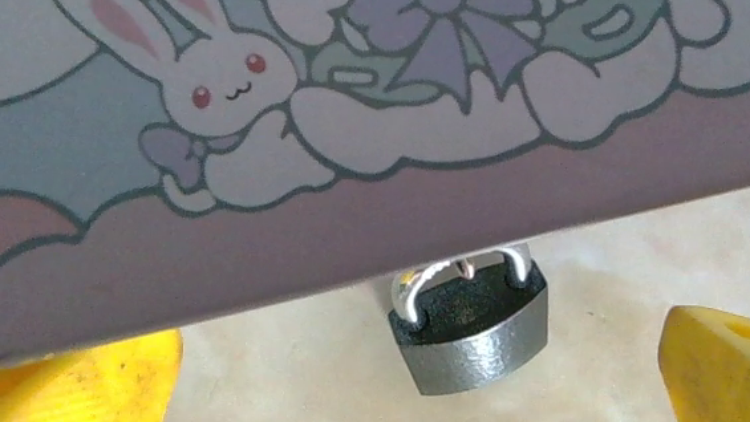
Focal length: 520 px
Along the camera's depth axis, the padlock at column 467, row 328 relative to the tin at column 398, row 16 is farther.
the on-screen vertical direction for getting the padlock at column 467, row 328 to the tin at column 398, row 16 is up
